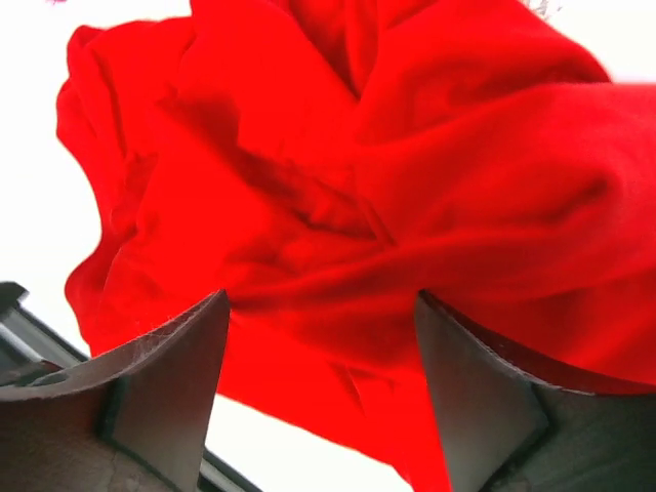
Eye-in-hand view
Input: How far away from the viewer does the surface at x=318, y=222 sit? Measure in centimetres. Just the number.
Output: 19.1
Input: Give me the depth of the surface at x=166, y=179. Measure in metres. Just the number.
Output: 0.201
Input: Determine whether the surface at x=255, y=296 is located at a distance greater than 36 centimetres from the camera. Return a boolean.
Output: False
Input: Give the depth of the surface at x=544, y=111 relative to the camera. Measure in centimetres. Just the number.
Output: 11.7
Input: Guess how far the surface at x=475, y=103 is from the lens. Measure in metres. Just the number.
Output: 0.136
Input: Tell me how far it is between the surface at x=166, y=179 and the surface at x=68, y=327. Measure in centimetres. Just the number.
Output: 20.2
